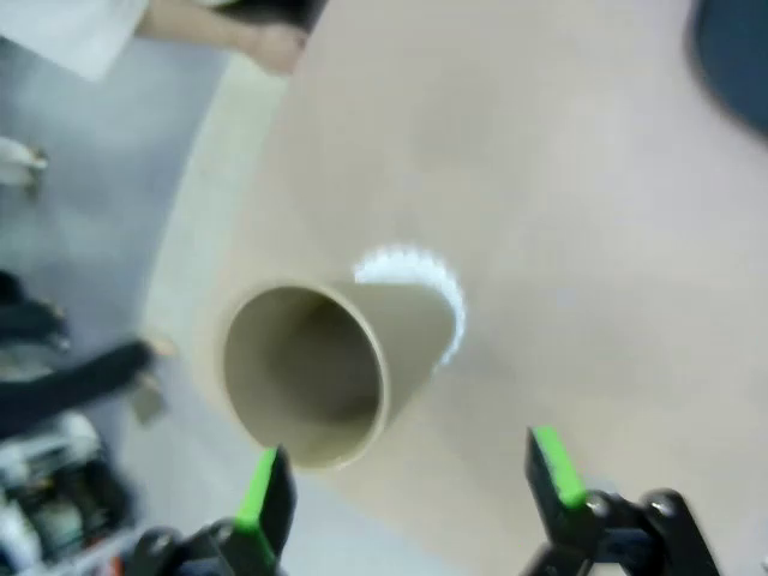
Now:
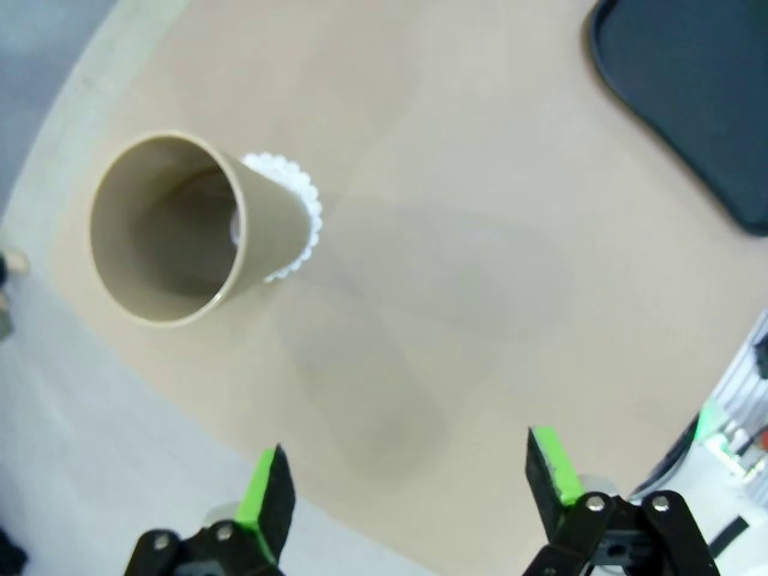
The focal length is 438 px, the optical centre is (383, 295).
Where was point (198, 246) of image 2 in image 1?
[343, 358]
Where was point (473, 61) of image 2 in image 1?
[586, 109]
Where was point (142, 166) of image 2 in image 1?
[267, 307]
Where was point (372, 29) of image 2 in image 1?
[474, 96]
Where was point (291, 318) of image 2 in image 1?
[447, 411]
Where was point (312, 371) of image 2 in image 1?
[474, 460]
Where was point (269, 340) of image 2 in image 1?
[427, 434]
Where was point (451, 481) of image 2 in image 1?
hidden
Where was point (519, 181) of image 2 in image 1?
[660, 233]
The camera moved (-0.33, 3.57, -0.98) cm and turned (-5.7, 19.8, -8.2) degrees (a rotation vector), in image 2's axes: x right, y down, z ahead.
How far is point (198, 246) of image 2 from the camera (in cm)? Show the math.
Same point in image 1: (343, 358)
Lens distortion: too large to triangulate
Depth: about 27.3 cm
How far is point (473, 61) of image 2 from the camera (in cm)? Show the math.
Same point in image 1: (586, 109)
Lens distortion: too large to triangulate
Depth: about 29.5 cm
